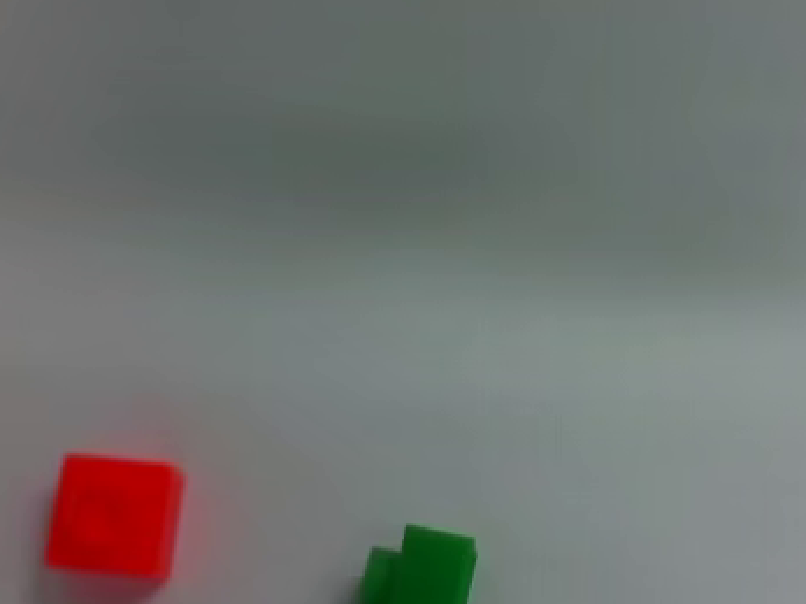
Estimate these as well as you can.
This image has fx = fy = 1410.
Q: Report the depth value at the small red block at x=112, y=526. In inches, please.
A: 8
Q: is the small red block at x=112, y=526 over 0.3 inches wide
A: Yes
